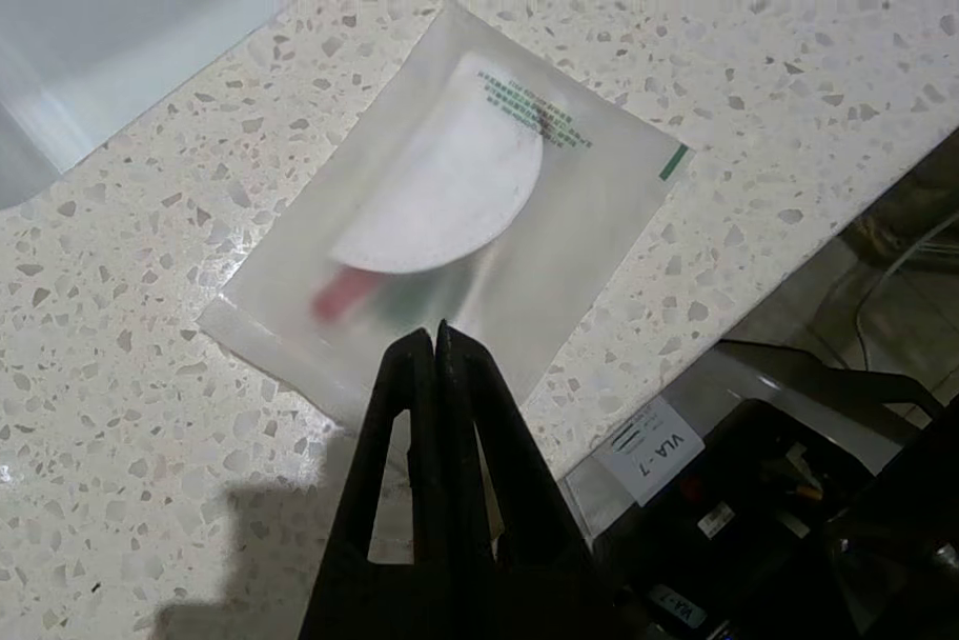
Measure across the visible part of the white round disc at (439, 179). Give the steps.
Actual span ≈ 3.0 cm
Opposite edges: (401, 153), (507, 226)
Apparent span = √((507 - 401)² + (226 - 153)²) = 129 px
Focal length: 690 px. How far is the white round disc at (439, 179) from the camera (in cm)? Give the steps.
Depth = focal length × actual span / apparent span = 690 × 3.0 / 129 = 16.0 cm
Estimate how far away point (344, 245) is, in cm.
15.7
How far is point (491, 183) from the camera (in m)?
0.159
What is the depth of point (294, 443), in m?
0.151
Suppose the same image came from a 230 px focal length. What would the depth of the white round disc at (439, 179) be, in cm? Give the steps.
Depth = focal length × actual span / apparent span = 230 × 3.0 / 129 = 5.3 cm
